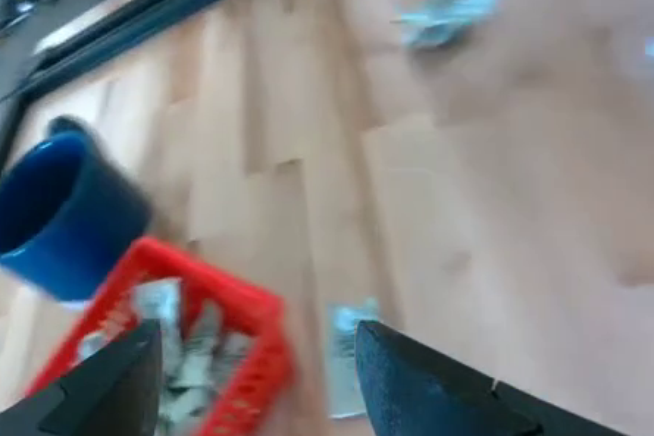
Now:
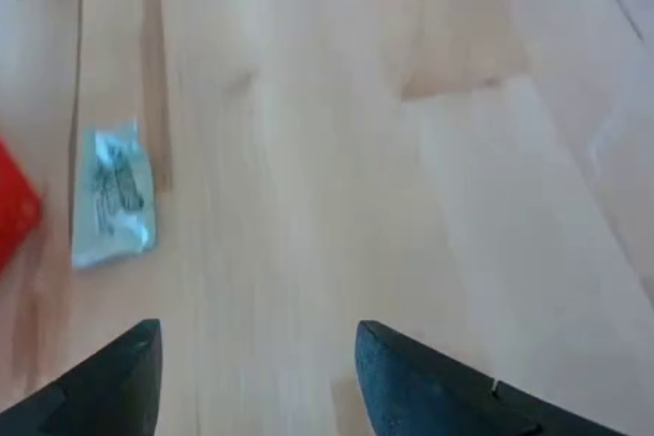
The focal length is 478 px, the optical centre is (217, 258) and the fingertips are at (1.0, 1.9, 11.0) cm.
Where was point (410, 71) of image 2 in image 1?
[631, 257]
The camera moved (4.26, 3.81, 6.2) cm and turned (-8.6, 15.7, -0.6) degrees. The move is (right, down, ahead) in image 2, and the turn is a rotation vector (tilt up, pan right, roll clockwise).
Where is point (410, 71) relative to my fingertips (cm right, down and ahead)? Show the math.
Match in image 1: (631, 257)
Lens distortion: small
Corrected for the turn = (631, 257) rotated by (8.6, -15.7, 0.6) degrees = (445, 194)
Parallax in y = 194 - 71 = 123 px
Pixels from centre = 194 - 258 = -64 px
Depth = (focal length * move down - pixels from centre * move ahead) / parallax = (478 * 3.81 - (-64) * 6.2) / 123 = (1821.18 - (-396.8)) / 123 = 2217.98 / 123 = 18.0 cm
Right of the camera = (x - centre x) * depth / focal length = (410 - 217) * 18.0 / 478 = 7.3 cm
Down from the camera = (y - centre y) * depth / focal length = (71 - 258) * 18.0 / 478 = -7.0 cm
From the fingertips = (right, down, depth) - fingertips = (7.3, -7.0, 18.0) - (1.0, 1.9, 11.0) = (6.3, -8.9, 7.0) cm
Between the fingers? no
